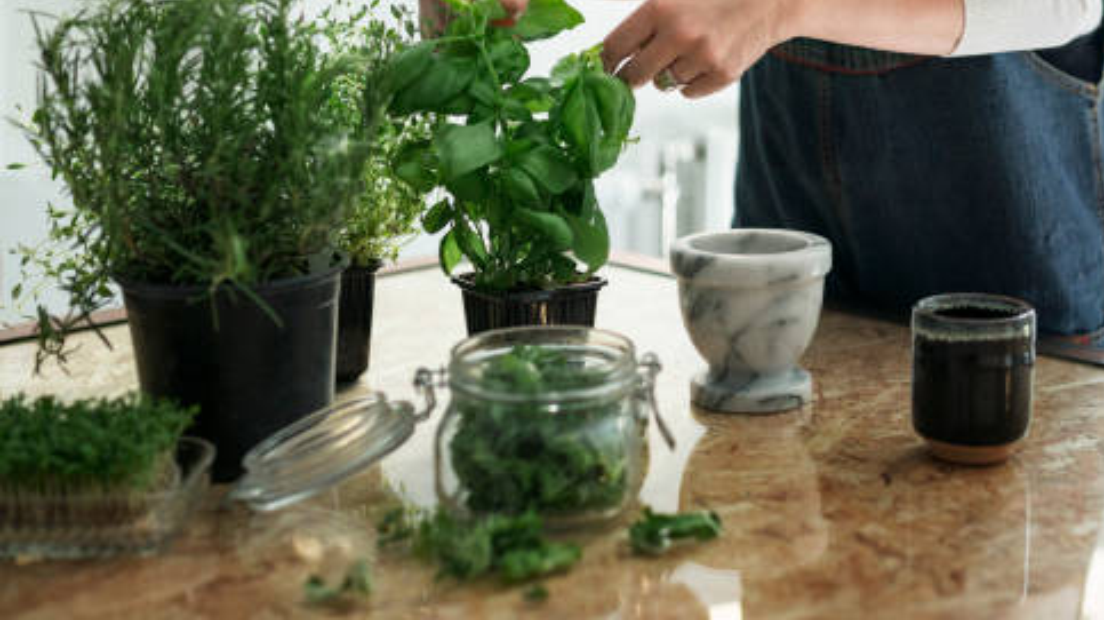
How wide is the marble mortar at (750, 314), for grasping purposes? Roughly is fine. Don't use digits.
eight centimetres

How wide is the glass jar at (545, 424), for grasping purposes? Roughly is fine. Don't use digits.
ten centimetres

How wide is the black plastic pot at (236, 355), for grasping purposes? Roughly is fine. Don't use digits.
eleven centimetres

How wide is the black ceramic cup at (972, 374), for grasping purposes? Roughly is fine. Don't use digits.
seven centimetres

